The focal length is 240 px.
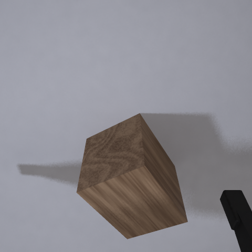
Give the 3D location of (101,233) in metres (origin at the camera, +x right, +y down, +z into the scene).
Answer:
(-0.017, 0.074, 0.166)

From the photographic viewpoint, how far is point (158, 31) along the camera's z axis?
86mm

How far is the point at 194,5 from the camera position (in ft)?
0.265

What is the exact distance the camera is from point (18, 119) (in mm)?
107

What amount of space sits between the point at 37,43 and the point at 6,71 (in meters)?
0.018

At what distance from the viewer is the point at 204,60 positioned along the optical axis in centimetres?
9.2

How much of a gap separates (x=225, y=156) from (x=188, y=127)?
2.7 cm

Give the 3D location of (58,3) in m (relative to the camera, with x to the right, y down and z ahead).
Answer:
(-0.023, -0.041, 0.080)

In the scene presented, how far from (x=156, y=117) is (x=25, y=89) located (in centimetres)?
5.7

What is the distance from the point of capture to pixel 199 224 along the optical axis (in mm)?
158

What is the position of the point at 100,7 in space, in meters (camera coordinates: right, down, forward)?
(-0.009, -0.040, 0.080)

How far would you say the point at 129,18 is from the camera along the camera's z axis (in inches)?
3.26

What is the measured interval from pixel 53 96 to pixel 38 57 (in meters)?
0.018

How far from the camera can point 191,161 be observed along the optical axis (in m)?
0.124

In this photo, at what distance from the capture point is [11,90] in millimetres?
99

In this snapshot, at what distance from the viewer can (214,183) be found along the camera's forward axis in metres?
0.134
